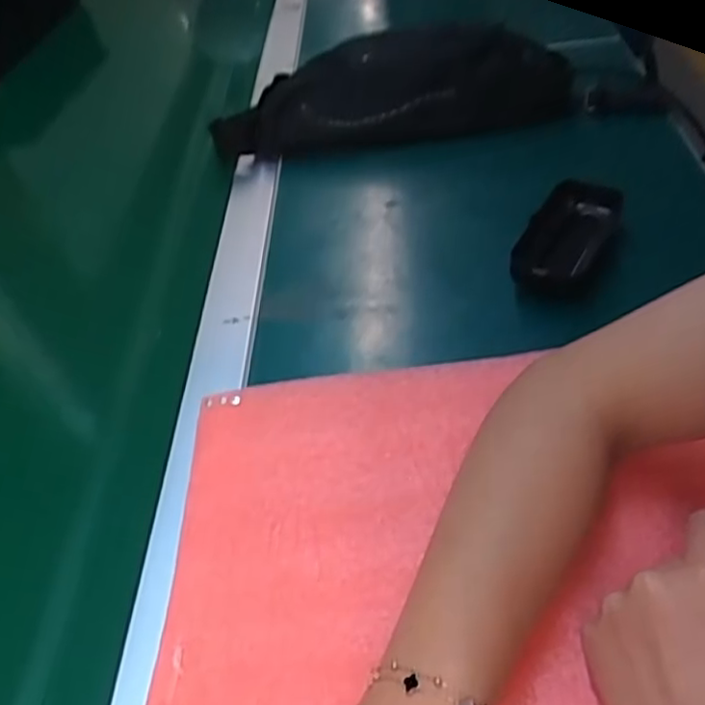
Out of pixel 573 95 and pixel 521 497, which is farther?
pixel 573 95

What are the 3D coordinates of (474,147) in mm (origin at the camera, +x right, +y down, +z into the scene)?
(102, -171, 592)

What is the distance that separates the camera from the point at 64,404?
1144mm

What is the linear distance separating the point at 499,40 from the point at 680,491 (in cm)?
39.1

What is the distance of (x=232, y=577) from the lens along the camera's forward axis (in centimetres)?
34.8

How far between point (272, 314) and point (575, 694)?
11.59 inches

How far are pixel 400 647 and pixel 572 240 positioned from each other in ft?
1.02

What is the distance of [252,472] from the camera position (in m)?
0.39

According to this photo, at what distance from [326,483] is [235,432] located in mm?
66

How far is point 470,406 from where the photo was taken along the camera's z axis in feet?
1.31

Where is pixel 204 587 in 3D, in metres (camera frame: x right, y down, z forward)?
(-0.072, 0.115, 0.347)

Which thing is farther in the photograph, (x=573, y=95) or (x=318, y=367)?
(x=573, y=95)

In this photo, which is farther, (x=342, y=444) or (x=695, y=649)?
(x=342, y=444)

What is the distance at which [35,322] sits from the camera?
1519 mm

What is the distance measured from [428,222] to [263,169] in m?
0.17

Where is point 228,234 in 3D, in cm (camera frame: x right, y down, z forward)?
(-11.6, -11.1, 66.3)

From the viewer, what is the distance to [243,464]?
39.4 centimetres

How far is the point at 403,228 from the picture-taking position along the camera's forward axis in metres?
0.54

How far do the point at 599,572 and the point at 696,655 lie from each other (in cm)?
7.9

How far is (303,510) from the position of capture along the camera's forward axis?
0.37 m

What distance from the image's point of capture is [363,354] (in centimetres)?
46.7

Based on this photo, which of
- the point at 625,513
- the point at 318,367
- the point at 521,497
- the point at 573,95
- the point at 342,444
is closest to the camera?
the point at 521,497

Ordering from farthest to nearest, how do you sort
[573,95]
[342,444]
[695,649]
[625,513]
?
1. [573,95]
2. [342,444]
3. [625,513]
4. [695,649]
